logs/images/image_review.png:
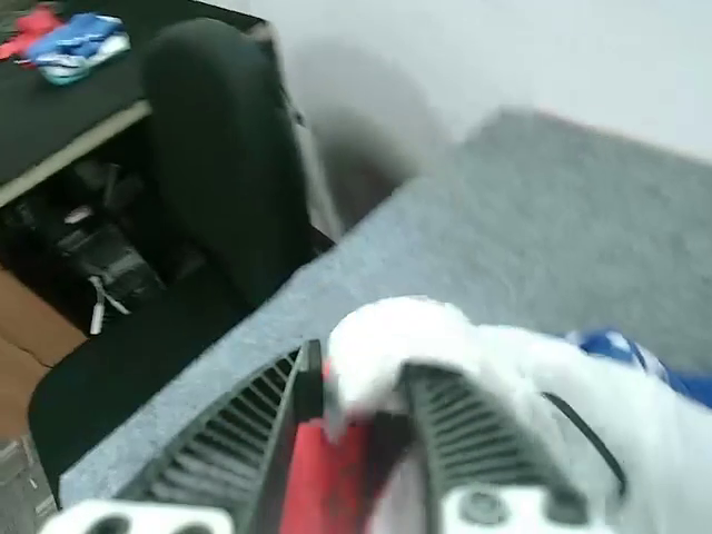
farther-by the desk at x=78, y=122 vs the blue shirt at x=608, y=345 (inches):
27
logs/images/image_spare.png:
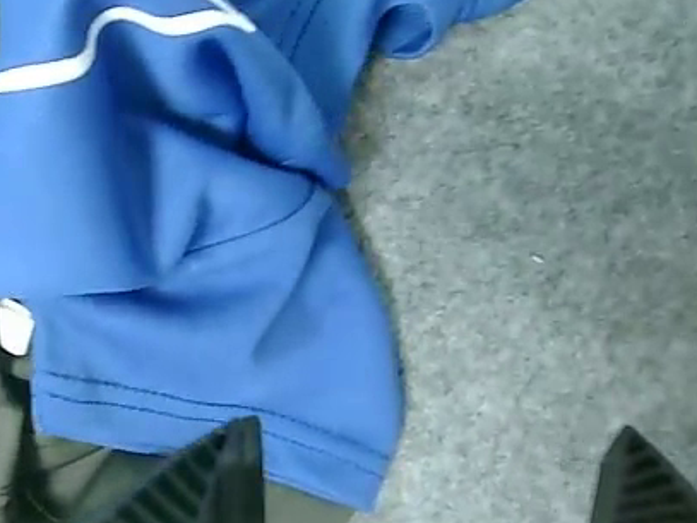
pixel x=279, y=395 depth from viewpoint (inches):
8
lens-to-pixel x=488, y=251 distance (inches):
9
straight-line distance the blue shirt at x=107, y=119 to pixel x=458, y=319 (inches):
5
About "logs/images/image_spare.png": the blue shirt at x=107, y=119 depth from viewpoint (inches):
6
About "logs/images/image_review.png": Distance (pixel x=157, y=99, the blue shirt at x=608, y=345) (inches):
30
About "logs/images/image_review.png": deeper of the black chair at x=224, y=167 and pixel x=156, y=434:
black chair at x=224, y=167
